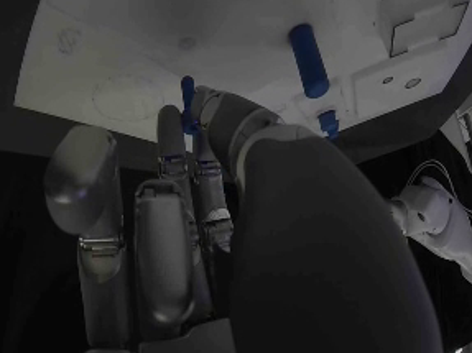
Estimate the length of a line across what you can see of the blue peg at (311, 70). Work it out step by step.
Real size ~ 4.0 cm
Opposite edges: (297, 25), (319, 95)
Size in pixels = sqrt((319 - 297)**2 + (95 - 25)**2) = 73 px
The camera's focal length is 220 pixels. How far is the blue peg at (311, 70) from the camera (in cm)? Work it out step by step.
Distance = focal length * real size / size in pixels = 220 * 4.0 / 73 = 12.1 cm
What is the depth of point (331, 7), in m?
0.113
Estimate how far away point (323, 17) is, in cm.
11.9
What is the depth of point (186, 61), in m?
0.131
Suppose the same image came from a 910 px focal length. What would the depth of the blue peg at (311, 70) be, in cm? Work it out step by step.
Distance = focal length * real size / size in pixels = 910 * 4.0 / 73 = 49.9 cm
